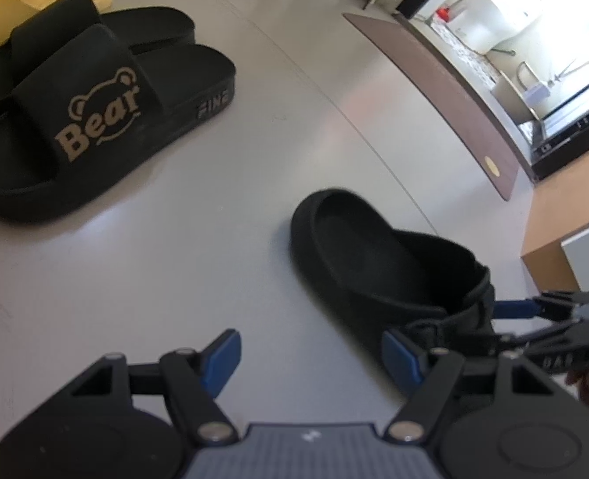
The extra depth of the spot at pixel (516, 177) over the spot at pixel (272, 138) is 0.382 m.
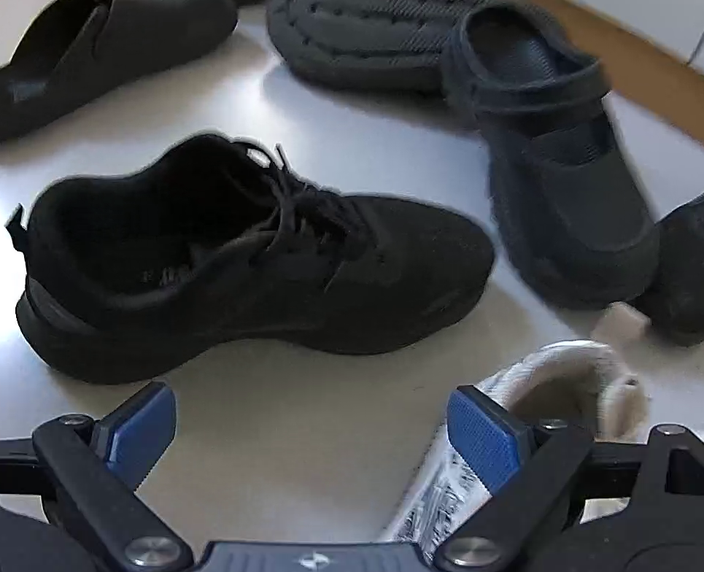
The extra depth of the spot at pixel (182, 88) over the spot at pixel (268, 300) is 0.211 m.
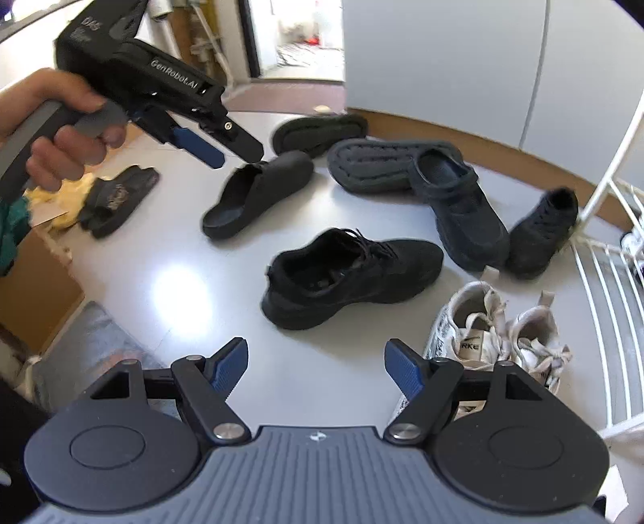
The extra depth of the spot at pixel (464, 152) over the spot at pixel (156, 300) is 0.185 m.
